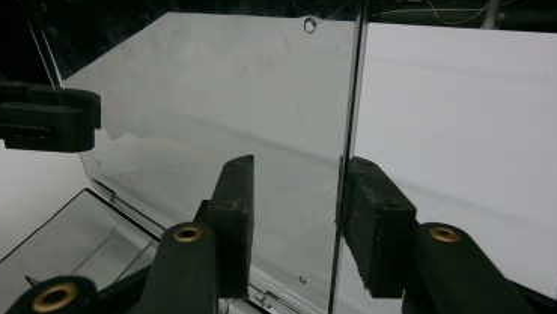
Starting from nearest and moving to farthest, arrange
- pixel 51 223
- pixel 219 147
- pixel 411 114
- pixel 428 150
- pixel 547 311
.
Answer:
pixel 547 311, pixel 219 147, pixel 51 223, pixel 428 150, pixel 411 114

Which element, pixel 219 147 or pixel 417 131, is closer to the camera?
pixel 219 147

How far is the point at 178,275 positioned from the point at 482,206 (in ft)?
0.650

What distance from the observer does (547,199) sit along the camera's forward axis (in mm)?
192

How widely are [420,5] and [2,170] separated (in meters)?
1.849

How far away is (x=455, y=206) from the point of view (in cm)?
20.0

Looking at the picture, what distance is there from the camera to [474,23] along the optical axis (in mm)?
1460

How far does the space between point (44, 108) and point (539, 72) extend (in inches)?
13.53

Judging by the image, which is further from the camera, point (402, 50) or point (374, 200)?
point (402, 50)

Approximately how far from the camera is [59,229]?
0.670ft

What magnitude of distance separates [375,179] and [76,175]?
30.8cm

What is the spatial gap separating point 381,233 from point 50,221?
0.210 m

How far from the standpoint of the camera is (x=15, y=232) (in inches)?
10.48

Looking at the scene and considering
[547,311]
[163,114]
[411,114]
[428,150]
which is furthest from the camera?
[411,114]

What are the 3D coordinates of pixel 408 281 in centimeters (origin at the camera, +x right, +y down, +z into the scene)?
(2.9, 2.8, 7.2)

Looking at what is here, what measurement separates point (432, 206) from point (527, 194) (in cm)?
5.4

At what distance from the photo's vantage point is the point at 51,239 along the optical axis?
0.202m

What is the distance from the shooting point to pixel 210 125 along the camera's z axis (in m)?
0.117

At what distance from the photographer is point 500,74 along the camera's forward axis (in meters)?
0.274

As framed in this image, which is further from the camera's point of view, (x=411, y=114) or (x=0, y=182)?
(x=0, y=182)

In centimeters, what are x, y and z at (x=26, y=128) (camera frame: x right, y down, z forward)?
(-12.5, -1.4, 15.7)

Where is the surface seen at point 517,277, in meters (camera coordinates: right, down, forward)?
(0.120, 0.061, 0.167)

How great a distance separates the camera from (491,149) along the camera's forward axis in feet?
0.733
